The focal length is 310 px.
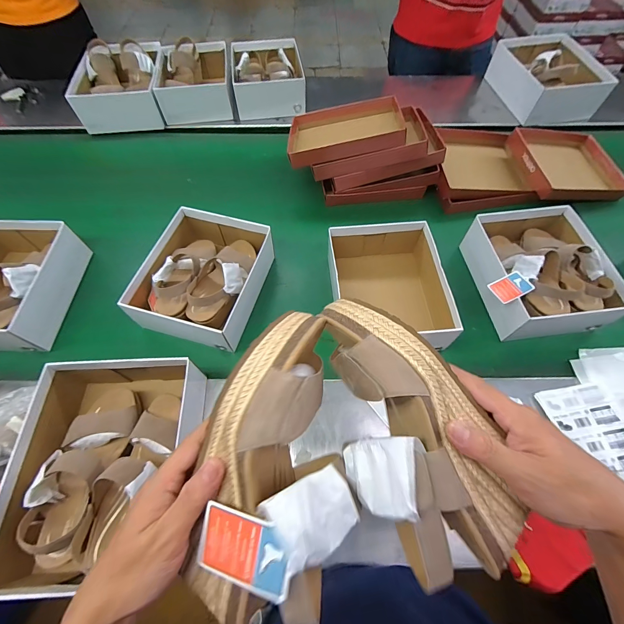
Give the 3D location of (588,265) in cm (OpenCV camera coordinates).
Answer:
(55.6, -9.4, 63.1)

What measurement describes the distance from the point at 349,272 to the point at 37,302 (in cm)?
65.6

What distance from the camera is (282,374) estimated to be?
226 mm

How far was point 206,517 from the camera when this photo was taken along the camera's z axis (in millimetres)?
222

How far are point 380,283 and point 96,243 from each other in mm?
713

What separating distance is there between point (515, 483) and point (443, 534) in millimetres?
62

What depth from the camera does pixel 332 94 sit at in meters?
1.158

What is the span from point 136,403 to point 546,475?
58.6 centimetres

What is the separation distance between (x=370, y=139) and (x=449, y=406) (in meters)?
0.671

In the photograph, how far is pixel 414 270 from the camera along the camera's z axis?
2.443ft

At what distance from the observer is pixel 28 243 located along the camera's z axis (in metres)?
0.743

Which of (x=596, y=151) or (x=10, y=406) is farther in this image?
(x=596, y=151)

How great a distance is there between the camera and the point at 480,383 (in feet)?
0.832

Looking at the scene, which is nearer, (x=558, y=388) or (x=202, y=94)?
(x=558, y=388)

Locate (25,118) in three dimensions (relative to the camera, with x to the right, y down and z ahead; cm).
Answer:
(-97.4, -65.8, 106.6)

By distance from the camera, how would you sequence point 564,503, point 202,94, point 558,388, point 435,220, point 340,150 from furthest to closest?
point 202,94, point 435,220, point 340,150, point 558,388, point 564,503

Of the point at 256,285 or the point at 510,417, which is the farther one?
the point at 256,285

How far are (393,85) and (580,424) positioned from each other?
1234 millimetres

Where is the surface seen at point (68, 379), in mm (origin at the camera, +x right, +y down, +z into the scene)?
(-431, 119, 556)

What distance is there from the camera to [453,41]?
1.170 metres

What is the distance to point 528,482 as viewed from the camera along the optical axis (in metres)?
0.216

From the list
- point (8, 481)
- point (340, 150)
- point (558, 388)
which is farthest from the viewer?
point (340, 150)

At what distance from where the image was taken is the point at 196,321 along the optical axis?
0.597 metres
